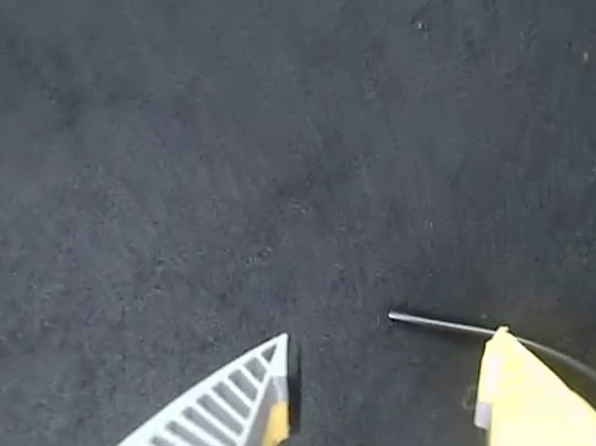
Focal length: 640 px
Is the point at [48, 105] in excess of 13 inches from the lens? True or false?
False.
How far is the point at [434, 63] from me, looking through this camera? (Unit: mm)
176 millimetres.
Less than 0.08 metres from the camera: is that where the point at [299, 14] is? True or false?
False.
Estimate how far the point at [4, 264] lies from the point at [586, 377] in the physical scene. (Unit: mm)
169 millimetres.
